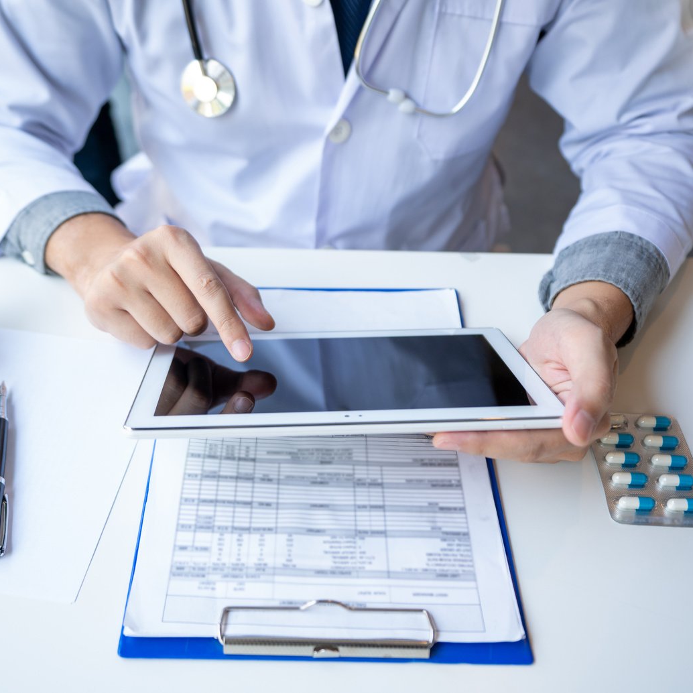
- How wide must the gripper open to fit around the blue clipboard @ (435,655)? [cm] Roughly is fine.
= 21
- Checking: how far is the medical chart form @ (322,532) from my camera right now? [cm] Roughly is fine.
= 49
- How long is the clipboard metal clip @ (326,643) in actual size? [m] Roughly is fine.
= 0.12
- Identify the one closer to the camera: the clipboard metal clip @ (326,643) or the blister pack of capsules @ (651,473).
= clipboard metal clip
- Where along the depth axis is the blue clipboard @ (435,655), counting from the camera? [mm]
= 443
